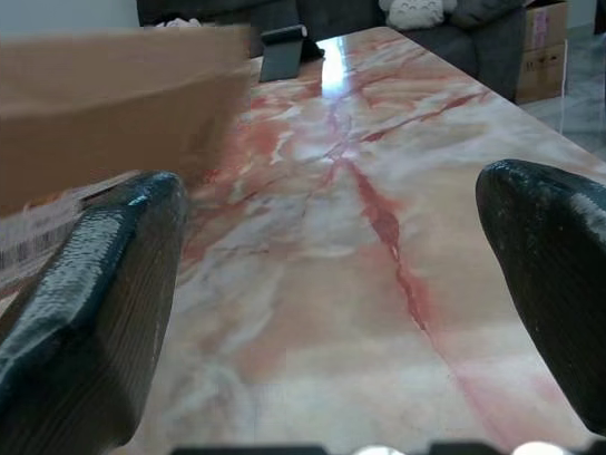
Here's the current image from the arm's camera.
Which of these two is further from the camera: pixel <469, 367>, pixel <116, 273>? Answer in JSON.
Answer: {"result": "pixel <469, 367>"}
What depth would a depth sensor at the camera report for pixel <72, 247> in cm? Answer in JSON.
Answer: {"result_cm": 6.2}
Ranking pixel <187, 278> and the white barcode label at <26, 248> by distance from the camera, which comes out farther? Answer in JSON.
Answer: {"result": "pixel <187, 278>"}
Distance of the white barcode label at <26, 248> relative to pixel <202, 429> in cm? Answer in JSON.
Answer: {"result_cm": 10.5}
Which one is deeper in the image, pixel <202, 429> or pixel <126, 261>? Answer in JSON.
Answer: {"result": "pixel <202, 429>"}
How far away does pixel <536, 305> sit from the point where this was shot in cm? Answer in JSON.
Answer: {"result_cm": 8.3}
